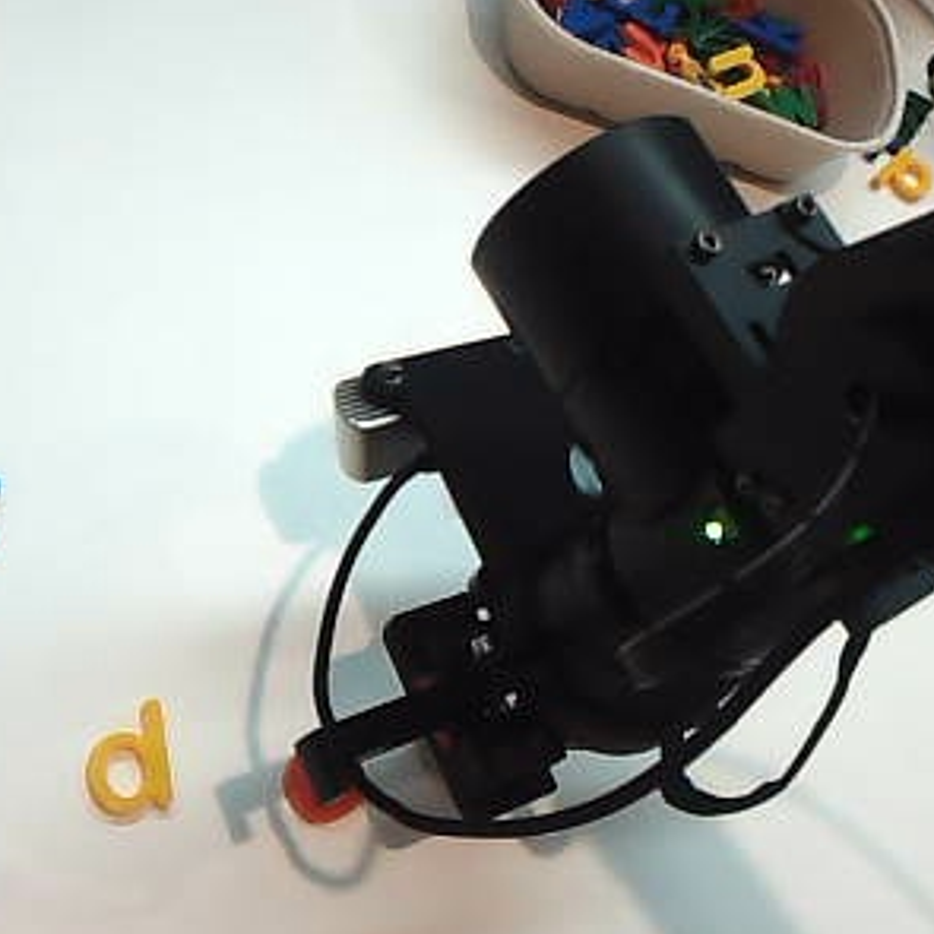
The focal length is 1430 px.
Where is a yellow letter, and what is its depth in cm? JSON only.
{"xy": [131, 767], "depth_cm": 42.4}
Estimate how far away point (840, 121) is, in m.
0.654
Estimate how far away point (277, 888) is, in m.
0.427
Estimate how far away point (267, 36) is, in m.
0.570
